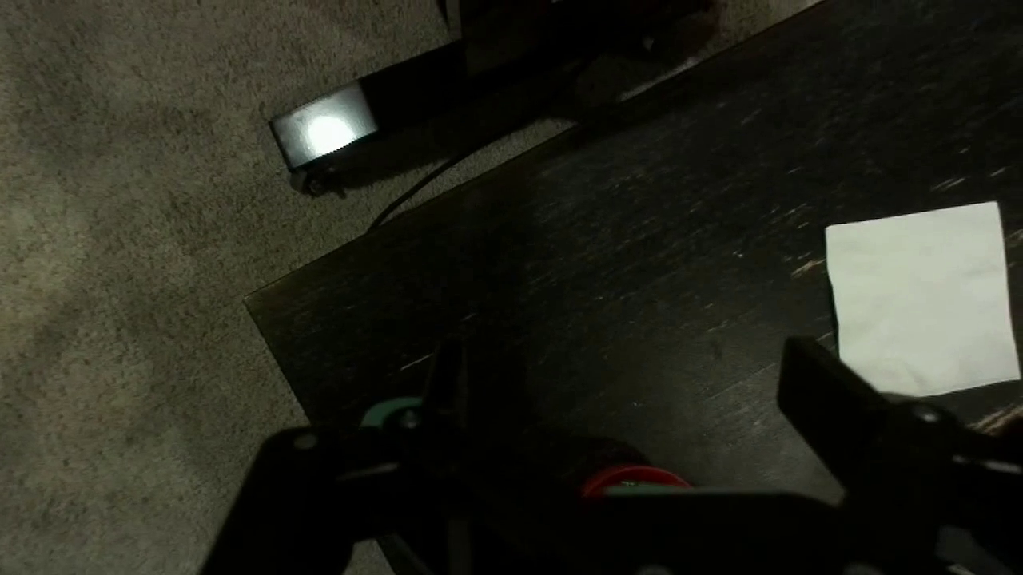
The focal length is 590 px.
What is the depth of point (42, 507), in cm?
90.1
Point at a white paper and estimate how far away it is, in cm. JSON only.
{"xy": [919, 303], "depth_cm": 53.0}
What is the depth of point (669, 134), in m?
0.513
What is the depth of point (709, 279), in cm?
51.8
